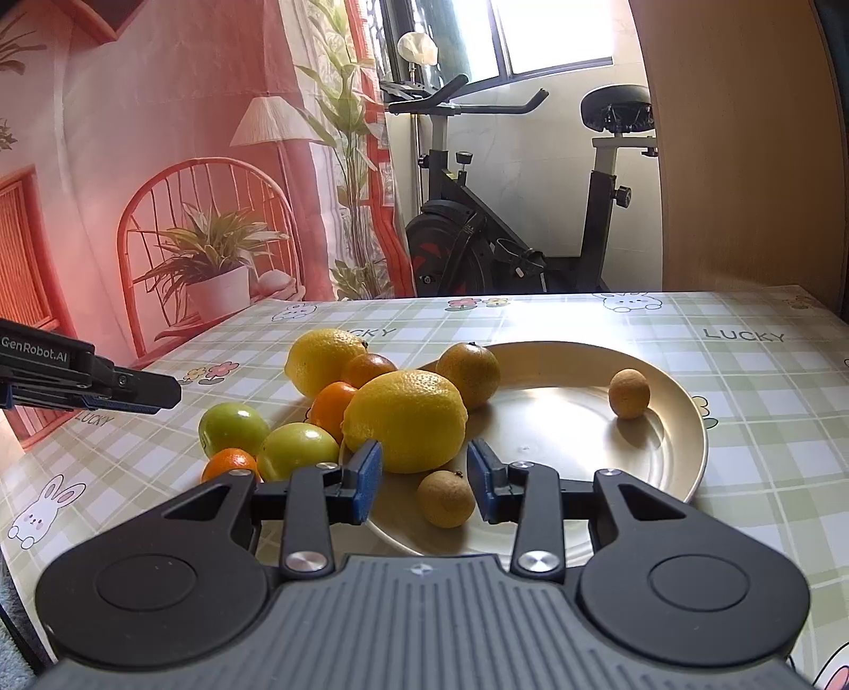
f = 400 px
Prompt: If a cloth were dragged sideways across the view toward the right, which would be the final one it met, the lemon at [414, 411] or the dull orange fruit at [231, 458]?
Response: the lemon

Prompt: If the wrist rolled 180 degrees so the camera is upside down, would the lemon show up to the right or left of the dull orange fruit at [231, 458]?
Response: left

